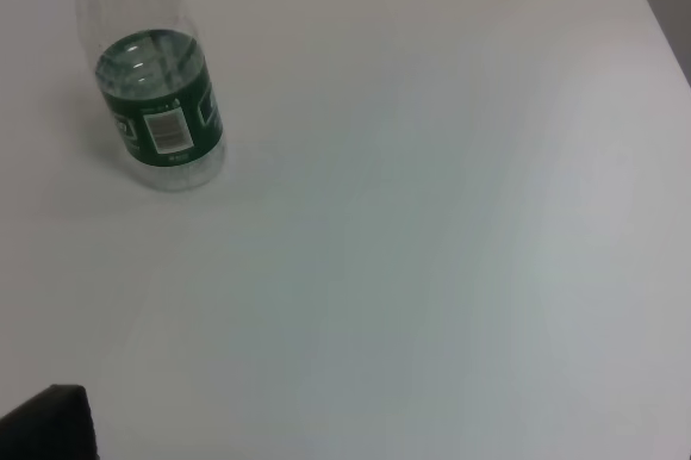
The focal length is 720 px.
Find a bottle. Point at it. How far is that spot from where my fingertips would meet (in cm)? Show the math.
Where the fingertips would meet: at (406, 452), depth ≈ 12.0 cm
Bottle: at (138, 37), depth ≈ 37.4 cm
Ahead = object depth - fingertip depth = 37.4 - 12.0 = 25.4 cm
Right of the fingertips ≈ -12.8 cm
Down from the fingertips ≈ -15.0 cm
Straight-line distance = √(ahead² + right² + down²) = √(25.4² + (-12.8)² + (-15.0)²) = 32.2 cm
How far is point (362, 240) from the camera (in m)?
0.418
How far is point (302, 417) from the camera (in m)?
0.351
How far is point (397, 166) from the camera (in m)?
0.453
